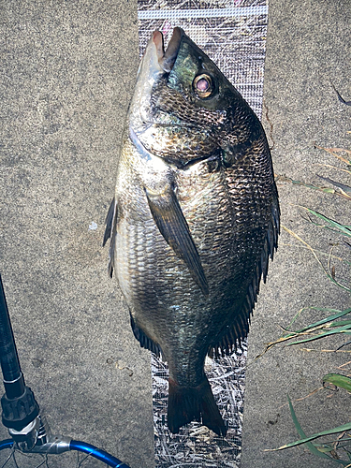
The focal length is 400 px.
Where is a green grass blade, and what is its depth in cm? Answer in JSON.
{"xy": [303, 434], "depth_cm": 51.4}
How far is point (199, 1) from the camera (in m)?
0.511
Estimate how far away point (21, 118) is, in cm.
54.7
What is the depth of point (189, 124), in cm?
41.9
